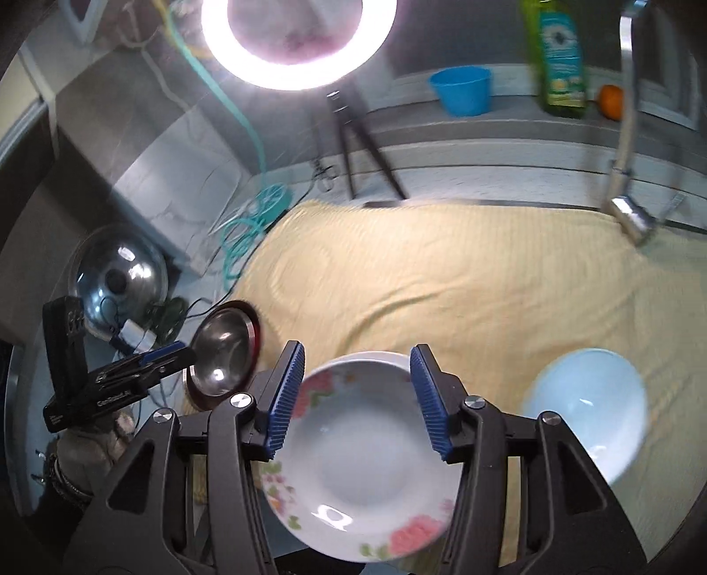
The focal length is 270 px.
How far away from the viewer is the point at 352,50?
0.252 m

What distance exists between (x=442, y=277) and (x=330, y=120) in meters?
0.381

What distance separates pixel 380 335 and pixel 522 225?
0.215 m

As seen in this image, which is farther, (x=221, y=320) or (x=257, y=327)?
(x=221, y=320)

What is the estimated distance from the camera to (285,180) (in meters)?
0.644

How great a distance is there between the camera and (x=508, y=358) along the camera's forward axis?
0.212 meters

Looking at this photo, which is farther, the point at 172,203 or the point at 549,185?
the point at 172,203

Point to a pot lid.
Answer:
(117,279)

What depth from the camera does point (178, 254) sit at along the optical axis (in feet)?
1.910

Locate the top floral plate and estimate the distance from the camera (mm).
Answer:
[367,460], 197 mm

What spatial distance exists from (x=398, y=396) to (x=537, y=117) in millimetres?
447

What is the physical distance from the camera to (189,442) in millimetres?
60

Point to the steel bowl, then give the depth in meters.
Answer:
[221, 354], 0.295 meters

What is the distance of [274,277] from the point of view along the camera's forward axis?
16.26 inches

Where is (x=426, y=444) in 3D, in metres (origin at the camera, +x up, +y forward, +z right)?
(-0.129, 0.180, 0.056)

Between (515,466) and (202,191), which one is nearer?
(515,466)

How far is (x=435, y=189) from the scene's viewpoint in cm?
42.5

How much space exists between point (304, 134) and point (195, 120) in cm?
30.5

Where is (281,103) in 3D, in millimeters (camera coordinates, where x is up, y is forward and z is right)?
(357, 457, -149)

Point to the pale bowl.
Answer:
(583, 403)

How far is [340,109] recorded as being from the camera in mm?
342
